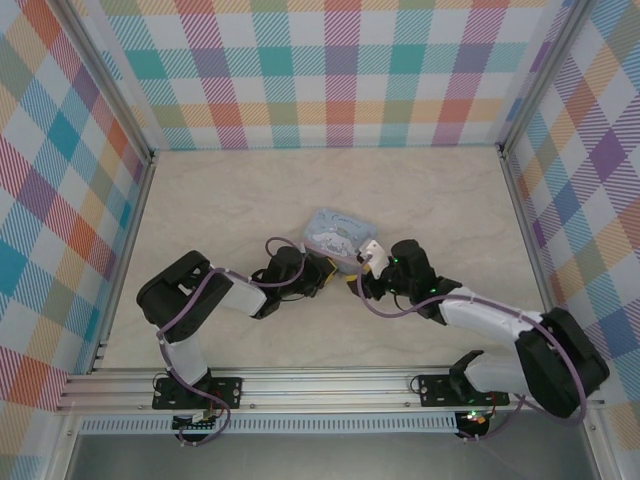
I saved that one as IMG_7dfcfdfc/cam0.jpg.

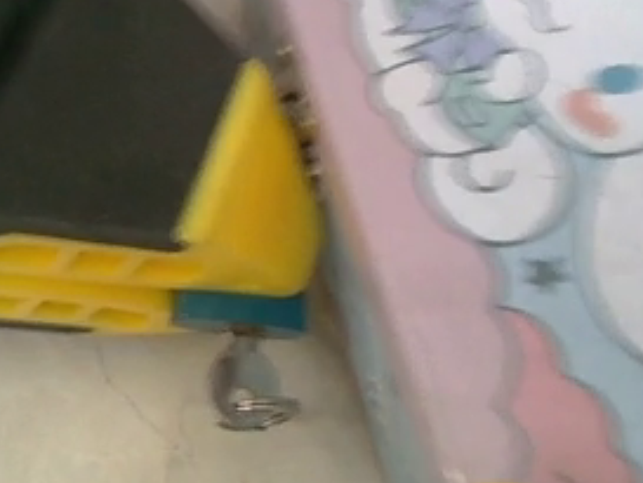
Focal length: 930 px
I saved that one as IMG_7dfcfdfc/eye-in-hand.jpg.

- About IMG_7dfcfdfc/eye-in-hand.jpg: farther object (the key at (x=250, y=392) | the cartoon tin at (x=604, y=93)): the key
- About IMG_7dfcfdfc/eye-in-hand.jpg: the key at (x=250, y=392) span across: 1.5 cm
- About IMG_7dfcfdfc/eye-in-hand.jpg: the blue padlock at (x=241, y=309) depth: 16.4 cm
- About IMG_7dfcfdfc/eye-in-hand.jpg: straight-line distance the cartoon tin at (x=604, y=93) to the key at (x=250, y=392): 9.8 cm
